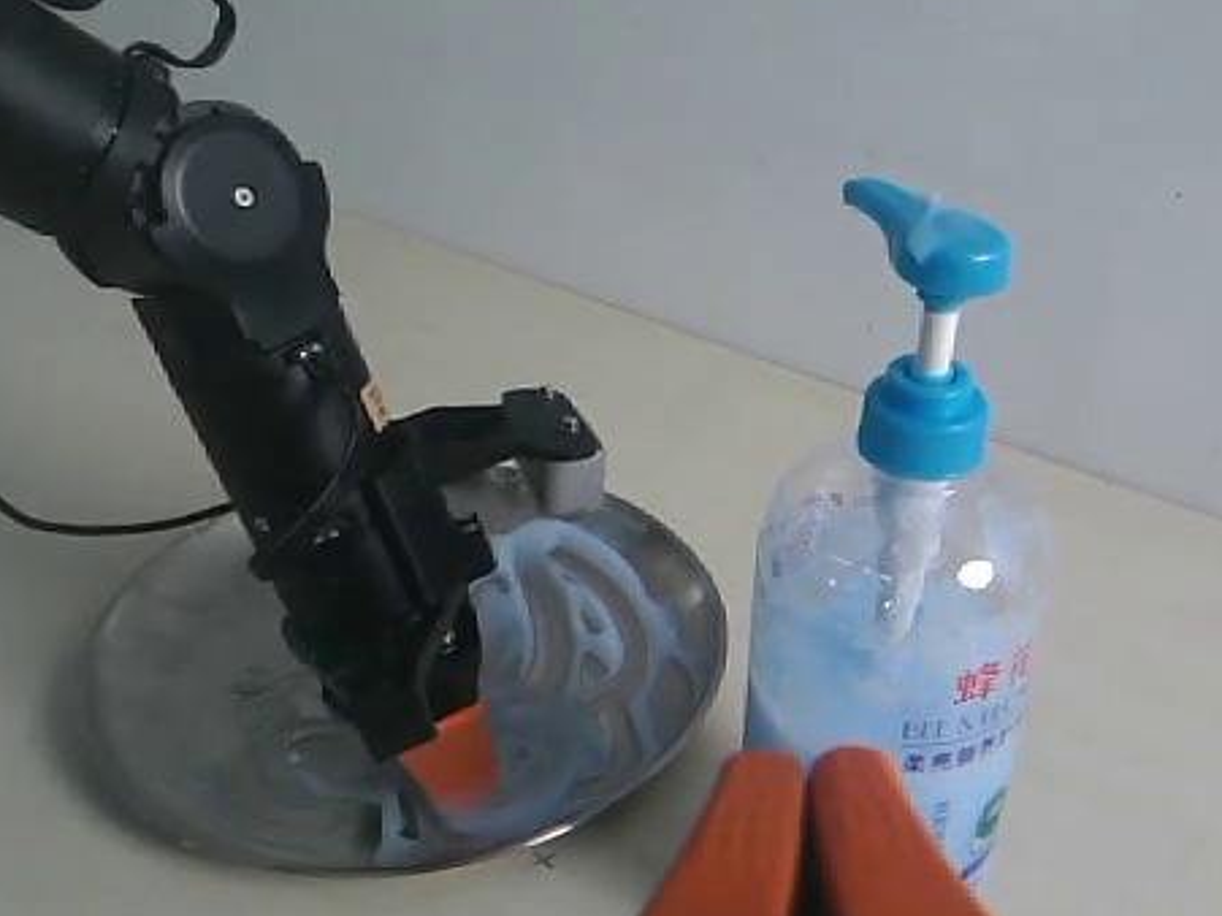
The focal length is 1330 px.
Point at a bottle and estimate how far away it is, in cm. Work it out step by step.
Pixel: (903, 619)
Edges: (770, 505), (1046, 551)
Apparent size = sqrt((1046 - 770)**2 + (551 - 505)**2) = 280 px
Physical size ~ 8.2 cm
Depth = focal length * physical size / apparent size = 1330 * 8.2 / 280 = 38.9 cm
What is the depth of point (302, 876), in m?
0.486
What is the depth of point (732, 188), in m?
0.796
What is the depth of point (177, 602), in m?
0.597
